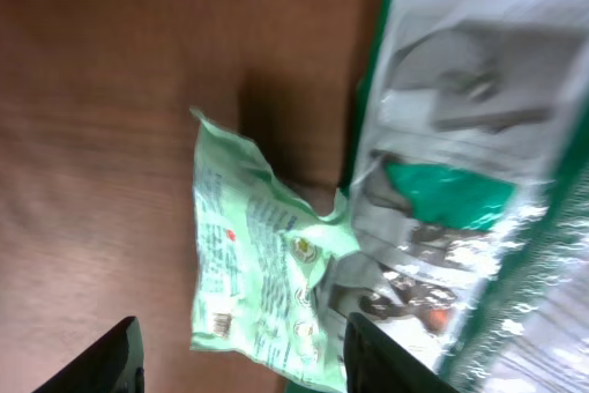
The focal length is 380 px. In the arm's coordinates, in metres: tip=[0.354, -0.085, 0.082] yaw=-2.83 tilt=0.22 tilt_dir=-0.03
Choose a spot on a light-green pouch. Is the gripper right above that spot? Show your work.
Light-green pouch: at (269, 243)
Going straight down, the gripper lands at: (274, 241)
Gap right in the image ≈ -0.002 m
Gap up in the image ≈ -0.003 m
Image right, in the arm's axes = (cos(yaw), sin(yaw)) = (cos(-2.83), sin(-2.83)) = (-0.952, -0.307)
Image up, in the arm's axes = (-sin(yaw), cos(yaw)) = (0.307, -0.952)
Move = gap right × image right + gap up × image up = -0.002 × (-0.952, -0.307) + (-0.003) × (0.307, -0.952) = (0.001, 0.003) m
Target = tip + move = (0.354, -0.085) + (0.001, 0.003) = (0.355, -0.082) m
Length of the move = √(0.001² + 0.003²) = 0.003 m
Lined up (within 0.02 m)? 0.003 < 0.02, so yes
